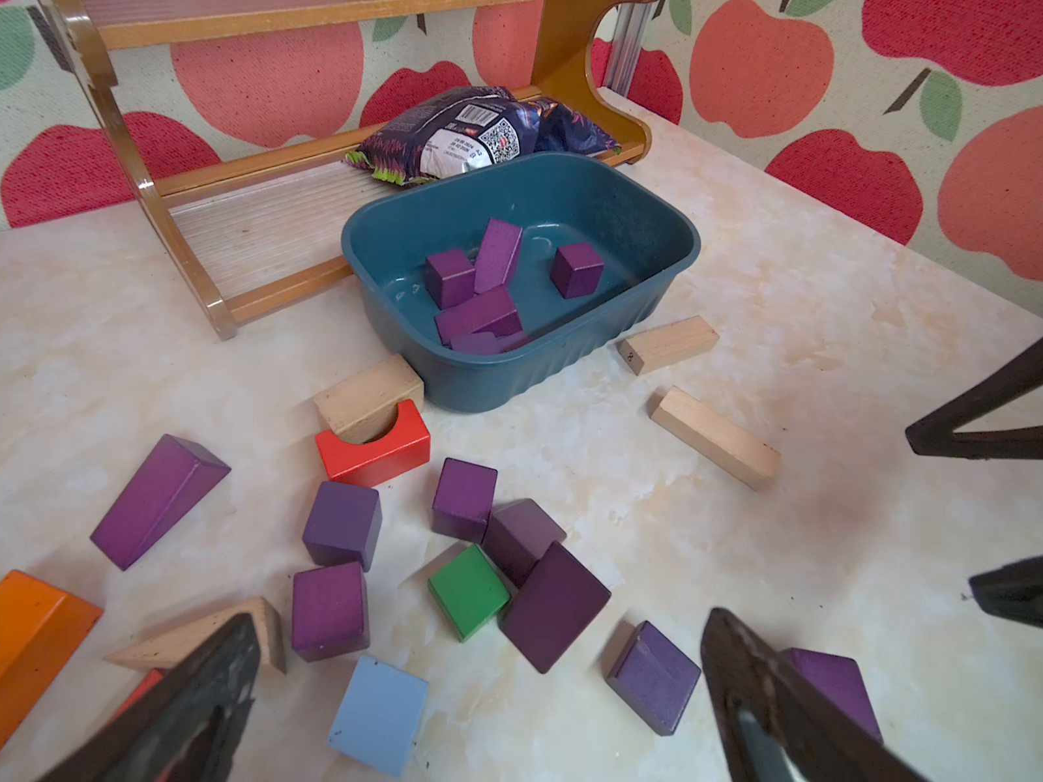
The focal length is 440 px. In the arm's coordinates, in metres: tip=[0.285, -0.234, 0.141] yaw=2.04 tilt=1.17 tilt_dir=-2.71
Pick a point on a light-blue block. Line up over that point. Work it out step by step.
Light-blue block: pixel (377, 712)
Where the gripper would land: (448, 705)
Offset right in the image ≈ -0.028 m
Offset up in the image ≈ -0.005 m
Image right, in the arm's axes = (cos(yaw), sin(yaw)) = (cos(2.04), sin(2.04)) = (-0.452, 0.892)
Image up, in the arm's axes = (-sin(yaw), cos(yaw)) = (-0.892, -0.452)
Move = offset right × image right + offset up × image up = -0.028 × (-0.452, 0.892) + (-0.005) × (-0.892, -0.452) = (0.017, -0.023) m
Target = tip + move = (0.285, -0.234) + (0.017, -0.023) = (0.302, -0.257) m
Length of the move = √(0.017² + (-0.023)²) = 0.029 m
Already lined up (within 0.02 m)? 0.029 ≥ 0.02, so no
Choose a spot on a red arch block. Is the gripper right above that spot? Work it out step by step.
Red arch block: pixel (374, 449)
Where the gripper would land: (448, 705)
Offset right in the image ≈ -0.045 m
Offset up in the image ≈ 0.105 m
Image right, in the arm's axes = (cos(yaw), sin(yaw)) = (cos(2.04), sin(2.04)) = (-0.452, 0.892)
Image up, in the arm's axes = (-sin(yaw), cos(yaw)) = (-0.892, -0.452)
Move = offset right × image right + offset up × image up = -0.045 × (-0.452, 0.892) + 0.105 × (-0.892, -0.452) = (-0.073, -0.088) m
Target = tip + move = (0.285, -0.234) + (-0.073, -0.088) = (0.212, -0.322) m
Length of the move = √((-0.073)² + (-0.088)²) = 0.114 m
Lined up (within 0.02 m)? 0.114 ≥ 0.02, so no
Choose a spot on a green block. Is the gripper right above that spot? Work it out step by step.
Green block: pixel (470, 597)
Where the gripper would land: (448, 705)
Offset right in the image ≈ 0.008 m
Offset up in the image ≈ 0.038 m
Image right, in the arm's axes = (cos(yaw), sin(yaw)) = (cos(2.04), sin(2.04)) = (-0.452, 0.892)
Image up, in the arm's axes = (-sin(yaw), cos(yaw)) = (-0.892, -0.452)
Move = offset right × image right + offset up × image up = 0.008 × (-0.452, 0.892) + 0.038 × (-0.892, -0.452) = (-0.038, -0.010) m
Target = tip + move = (0.285, -0.234) + (-0.038, -0.010) = (0.247, -0.244) m
Length of the move = √((-0.038)² + (-0.010)²) = 0.039 m
Lined up (within 0.02 m)? 0.039 ≥ 0.02, so no
